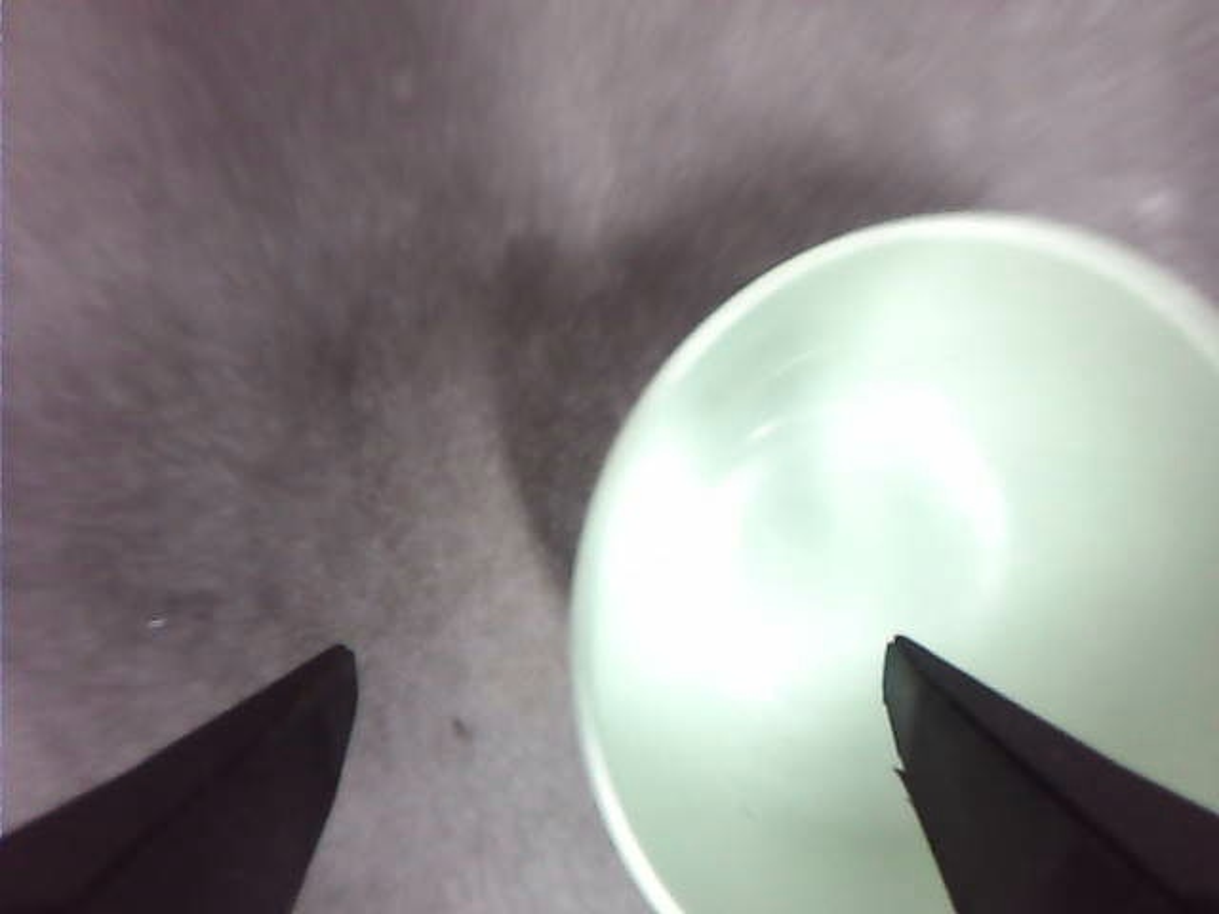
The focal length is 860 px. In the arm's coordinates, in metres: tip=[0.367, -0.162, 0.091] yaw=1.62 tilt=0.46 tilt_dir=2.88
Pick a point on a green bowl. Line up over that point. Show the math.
Green bowl: at (941, 437)
Going straight down, the gripper lands at: (617, 651)
Error right in the image ≈ 0.074 m
Error up in the image ≈ 0.038 m
Image right, in the arm's axes = (cos(yaw), sin(yaw)) = (cos(1.62), sin(1.62)) = (-0.049, 0.999)
Image up, in the arm's axes = (-sin(yaw), cos(yaw)) = (-0.999, -0.049)
Move = error right × image right + error up × image up = 0.074 × (-0.049, 0.999) + 0.038 × (-0.999, -0.049) = (-0.042, 0.072) m
Target = tip + move = (0.367, -0.162) + (-0.042, 0.072) = (0.325, -0.090) m
Length of the move = √((-0.042)² + 0.072²) = 0.083 m
Lined up to begin with (within 0.02 m)? 0.083 ≥ 0.02, so no
